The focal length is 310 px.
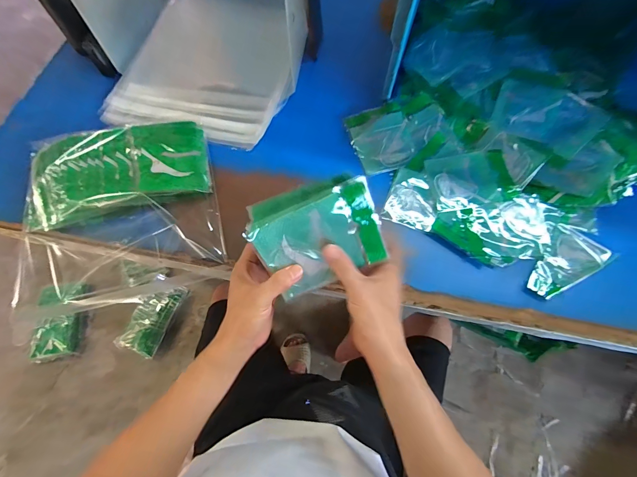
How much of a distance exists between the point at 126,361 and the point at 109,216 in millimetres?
871

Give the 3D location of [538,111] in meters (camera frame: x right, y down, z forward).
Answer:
(0.395, -0.229, 0.554)

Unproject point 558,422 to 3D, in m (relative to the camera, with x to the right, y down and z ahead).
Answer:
(0.812, 0.623, 1.042)

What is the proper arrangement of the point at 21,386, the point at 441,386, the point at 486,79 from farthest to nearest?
the point at 21,386 > the point at 441,386 > the point at 486,79

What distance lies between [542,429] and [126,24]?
1.643 metres

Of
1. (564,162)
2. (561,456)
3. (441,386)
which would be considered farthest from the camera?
(561,456)

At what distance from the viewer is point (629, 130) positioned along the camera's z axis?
0.548 m

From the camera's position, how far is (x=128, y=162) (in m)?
0.514

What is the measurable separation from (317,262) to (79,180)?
414 mm

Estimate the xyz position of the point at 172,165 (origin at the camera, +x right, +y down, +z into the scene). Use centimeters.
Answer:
(-24.2, -12.2, 51.2)

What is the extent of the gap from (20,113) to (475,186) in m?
0.839

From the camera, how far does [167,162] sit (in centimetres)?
51.2

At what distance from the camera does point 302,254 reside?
356 millimetres

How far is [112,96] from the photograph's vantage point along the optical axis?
599mm

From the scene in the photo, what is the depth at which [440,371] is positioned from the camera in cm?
64.4

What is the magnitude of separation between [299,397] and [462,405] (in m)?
0.724

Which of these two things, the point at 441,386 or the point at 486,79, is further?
the point at 441,386

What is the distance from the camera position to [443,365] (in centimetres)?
65.6

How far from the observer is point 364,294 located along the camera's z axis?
1.095ft

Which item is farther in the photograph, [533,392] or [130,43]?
[533,392]

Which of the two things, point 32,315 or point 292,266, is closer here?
point 292,266

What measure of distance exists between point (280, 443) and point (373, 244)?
0.308m

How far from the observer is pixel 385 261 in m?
0.377
